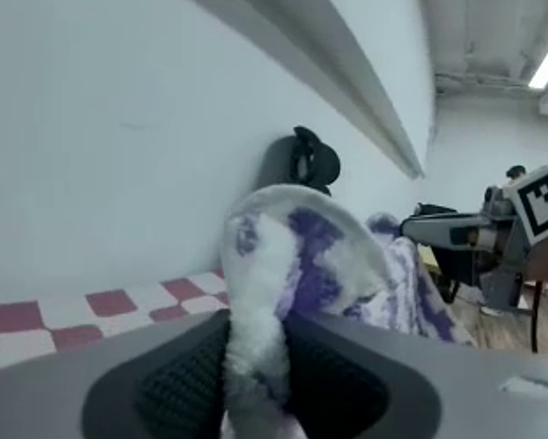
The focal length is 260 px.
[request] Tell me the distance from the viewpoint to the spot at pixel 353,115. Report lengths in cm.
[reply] 124.9 cm
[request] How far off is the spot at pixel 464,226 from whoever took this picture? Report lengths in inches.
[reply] 10.5 in
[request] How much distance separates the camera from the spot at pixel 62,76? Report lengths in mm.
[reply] 285 mm
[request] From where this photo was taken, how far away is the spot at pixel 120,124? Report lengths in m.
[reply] 0.388 m
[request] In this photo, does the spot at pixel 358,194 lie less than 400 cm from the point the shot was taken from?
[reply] Yep
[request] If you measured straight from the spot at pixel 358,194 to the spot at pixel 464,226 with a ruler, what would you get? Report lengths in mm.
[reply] 1368 mm
